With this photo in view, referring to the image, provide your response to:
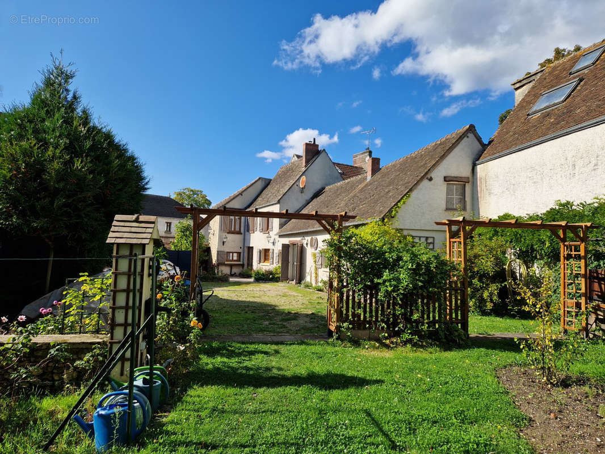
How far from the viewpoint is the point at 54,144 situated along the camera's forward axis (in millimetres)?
9711

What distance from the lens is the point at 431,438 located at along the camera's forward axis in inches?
145

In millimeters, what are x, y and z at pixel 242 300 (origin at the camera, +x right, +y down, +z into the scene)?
(-2316, 2816, 13594)

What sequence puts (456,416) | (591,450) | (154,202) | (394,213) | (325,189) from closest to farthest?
(591,450) → (456,416) → (394,213) → (325,189) → (154,202)

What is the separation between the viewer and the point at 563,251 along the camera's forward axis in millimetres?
9062

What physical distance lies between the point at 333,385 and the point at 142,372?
2.56 metres

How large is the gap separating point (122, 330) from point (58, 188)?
21.7ft

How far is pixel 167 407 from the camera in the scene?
433 cm

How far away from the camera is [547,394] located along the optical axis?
15.8ft

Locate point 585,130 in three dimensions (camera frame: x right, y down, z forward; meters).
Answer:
(8.58, -2.94, 10.77)

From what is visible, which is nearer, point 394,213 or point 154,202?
point 394,213

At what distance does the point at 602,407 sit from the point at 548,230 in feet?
23.6

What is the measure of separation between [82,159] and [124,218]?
5994 mm

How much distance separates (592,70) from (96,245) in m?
18.0

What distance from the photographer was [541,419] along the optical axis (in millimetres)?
4129

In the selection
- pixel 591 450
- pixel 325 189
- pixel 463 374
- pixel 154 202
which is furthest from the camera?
pixel 154 202

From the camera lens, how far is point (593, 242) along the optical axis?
9156 mm

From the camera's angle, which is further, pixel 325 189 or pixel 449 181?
pixel 325 189

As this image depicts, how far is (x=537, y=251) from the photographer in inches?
431

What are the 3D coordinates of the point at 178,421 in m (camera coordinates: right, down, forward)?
(-1.36, 2.14, 3.89)

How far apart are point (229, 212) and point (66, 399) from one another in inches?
181

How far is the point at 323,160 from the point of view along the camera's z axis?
24.5 metres

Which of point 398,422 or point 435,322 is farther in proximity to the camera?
point 435,322
